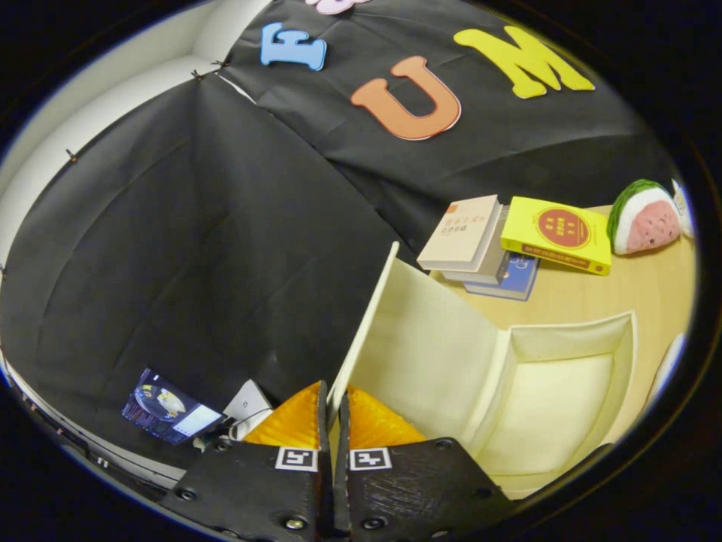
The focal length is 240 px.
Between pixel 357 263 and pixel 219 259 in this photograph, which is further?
pixel 357 263

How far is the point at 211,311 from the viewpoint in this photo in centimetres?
72.3

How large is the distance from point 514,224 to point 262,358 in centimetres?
95.2

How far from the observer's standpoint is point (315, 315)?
2.976ft

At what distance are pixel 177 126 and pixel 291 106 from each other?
1.662ft

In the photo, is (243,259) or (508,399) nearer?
(508,399)

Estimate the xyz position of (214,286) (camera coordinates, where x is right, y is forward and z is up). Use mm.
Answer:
(-502, 729, -59)

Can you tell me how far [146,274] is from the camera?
0.584m

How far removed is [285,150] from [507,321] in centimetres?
99.2

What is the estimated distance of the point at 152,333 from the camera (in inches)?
23.11

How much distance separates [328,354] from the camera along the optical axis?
92.1 cm

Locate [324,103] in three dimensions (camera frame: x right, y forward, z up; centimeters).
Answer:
(-12.5, 74.3, 78.0)

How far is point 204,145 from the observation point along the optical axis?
0.655 m

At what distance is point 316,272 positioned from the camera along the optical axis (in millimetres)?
909

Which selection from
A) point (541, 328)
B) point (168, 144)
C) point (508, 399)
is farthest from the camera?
point (168, 144)

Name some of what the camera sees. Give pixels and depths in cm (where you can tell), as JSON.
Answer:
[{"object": "watermelon-slice toy", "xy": [647, 216]}, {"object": "bench", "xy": [611, 296]}, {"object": "yellow book", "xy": [558, 233]}, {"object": "storage box lid", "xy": [369, 317]}, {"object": "small lit screen", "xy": [170, 406], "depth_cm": 44.3}]

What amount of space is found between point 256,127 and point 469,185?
868 mm

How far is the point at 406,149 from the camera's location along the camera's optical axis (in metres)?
0.774
